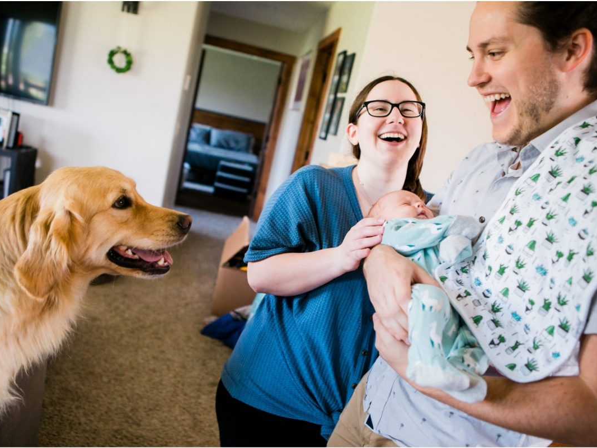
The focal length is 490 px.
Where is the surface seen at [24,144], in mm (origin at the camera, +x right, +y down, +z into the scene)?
(-2321, -670, 4099)

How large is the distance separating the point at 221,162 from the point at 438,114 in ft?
19.1

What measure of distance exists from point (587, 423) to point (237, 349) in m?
0.81

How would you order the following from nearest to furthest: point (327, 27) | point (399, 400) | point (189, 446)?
point (399, 400) < point (189, 446) < point (327, 27)

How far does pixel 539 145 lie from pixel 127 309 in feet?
9.53

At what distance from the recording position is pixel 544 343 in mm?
693

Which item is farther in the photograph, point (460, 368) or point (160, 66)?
point (160, 66)

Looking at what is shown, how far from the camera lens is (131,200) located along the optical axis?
1.48m

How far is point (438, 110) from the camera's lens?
3.10 m

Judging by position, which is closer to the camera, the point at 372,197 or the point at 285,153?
the point at 372,197

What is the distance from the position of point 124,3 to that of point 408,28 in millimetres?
2341

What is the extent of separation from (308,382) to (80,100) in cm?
379

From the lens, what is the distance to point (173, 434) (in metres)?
2.09

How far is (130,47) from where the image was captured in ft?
13.4

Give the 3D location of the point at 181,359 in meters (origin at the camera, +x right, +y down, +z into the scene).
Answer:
(-0.66, 0.76, 2.73)

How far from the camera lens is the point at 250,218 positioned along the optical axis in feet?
22.9

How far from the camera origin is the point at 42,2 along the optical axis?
3.77 m

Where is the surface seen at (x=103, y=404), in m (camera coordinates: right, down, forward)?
(-0.88, 0.81, 2.19)

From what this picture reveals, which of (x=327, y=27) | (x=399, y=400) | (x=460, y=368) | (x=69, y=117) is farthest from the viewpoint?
(x=327, y=27)

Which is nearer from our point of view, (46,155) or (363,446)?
(363,446)

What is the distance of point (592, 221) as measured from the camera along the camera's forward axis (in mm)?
654

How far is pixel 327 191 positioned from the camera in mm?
1171

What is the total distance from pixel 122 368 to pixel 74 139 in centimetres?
244
